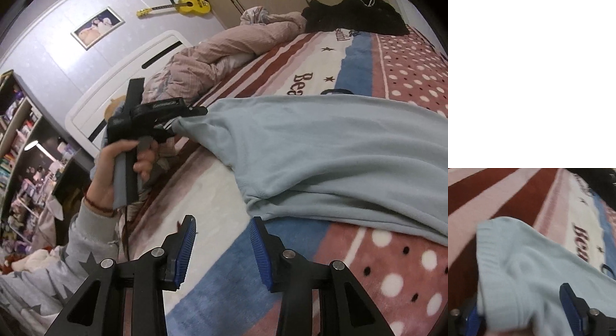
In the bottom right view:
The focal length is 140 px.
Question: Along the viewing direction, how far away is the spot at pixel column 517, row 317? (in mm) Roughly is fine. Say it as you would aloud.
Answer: one hundred twenty-two millimetres

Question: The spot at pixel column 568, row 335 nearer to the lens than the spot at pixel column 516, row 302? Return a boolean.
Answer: false

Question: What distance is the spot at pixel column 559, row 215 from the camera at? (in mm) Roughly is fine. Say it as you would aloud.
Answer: three hundred thirty-five millimetres

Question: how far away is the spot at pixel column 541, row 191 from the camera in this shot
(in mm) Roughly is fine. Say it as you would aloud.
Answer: three hundred seventy-four millimetres

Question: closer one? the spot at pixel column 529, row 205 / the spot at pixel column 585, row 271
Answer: the spot at pixel column 585, row 271

